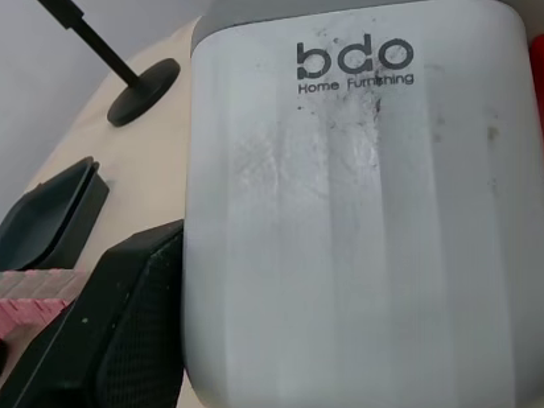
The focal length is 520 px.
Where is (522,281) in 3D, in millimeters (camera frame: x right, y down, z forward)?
(35, 11, 69)

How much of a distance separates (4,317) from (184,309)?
31.7 cm

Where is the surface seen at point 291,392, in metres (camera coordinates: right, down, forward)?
(0.003, 0.026, 0.071)

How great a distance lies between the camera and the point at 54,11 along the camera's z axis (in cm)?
55.7

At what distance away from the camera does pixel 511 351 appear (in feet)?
0.22

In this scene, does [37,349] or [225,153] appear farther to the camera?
[225,153]

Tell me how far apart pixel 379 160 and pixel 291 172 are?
0.01 metres

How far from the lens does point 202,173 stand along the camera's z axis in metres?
0.09

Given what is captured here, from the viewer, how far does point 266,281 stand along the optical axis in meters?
0.07

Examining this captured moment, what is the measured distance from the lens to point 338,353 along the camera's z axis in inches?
2.76

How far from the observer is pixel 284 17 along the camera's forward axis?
3.56 inches

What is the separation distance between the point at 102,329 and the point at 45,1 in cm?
57.2

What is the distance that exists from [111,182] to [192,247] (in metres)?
0.43

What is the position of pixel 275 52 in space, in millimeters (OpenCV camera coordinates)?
(1, -26, 88)

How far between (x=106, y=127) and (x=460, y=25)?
0.59 meters

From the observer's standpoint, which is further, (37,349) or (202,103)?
(202,103)

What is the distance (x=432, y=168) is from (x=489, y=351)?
1.05 inches

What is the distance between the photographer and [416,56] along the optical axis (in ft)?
0.26

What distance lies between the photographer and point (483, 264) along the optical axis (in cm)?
6.9

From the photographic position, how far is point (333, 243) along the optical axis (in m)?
0.07
